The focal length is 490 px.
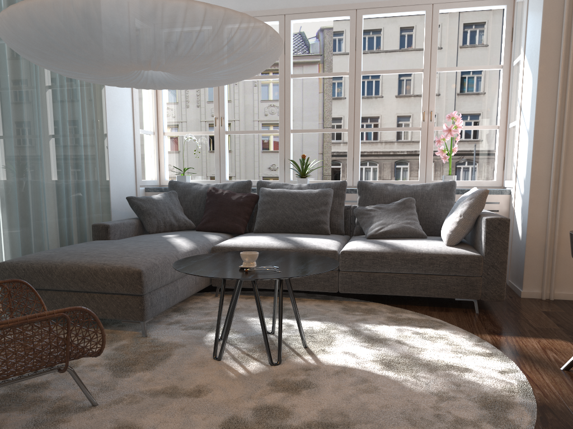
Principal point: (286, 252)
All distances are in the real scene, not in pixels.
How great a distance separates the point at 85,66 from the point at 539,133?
10.0 ft

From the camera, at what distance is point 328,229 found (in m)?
4.10

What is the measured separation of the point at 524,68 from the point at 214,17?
288 centimetres

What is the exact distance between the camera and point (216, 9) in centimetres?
214

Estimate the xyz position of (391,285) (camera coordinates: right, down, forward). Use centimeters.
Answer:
(73, 24, 341)

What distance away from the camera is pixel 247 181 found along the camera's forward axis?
4.53 m

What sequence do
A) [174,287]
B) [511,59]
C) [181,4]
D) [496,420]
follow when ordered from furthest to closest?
[511,59] → [174,287] → [181,4] → [496,420]

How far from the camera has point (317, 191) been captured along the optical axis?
4.23 m

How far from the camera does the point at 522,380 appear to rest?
2.20 m

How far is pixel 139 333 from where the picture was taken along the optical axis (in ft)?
9.42

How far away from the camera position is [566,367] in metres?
2.34

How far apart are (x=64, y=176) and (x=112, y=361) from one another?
197 centimetres

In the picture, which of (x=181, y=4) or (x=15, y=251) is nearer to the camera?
(x=181, y=4)

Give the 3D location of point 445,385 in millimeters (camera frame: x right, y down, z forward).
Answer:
(692, 582, 2152)

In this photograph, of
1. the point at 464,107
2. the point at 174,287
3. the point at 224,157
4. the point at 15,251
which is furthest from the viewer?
the point at 464,107

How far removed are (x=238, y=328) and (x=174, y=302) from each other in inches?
19.2

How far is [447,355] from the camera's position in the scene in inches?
98.5

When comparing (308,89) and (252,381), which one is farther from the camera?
(308,89)

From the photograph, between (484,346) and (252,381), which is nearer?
(252,381)

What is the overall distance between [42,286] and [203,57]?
1.61 metres

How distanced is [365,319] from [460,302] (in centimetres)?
92

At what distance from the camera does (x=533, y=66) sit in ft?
12.1

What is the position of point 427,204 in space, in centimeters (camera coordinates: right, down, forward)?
(116, -39, 408)
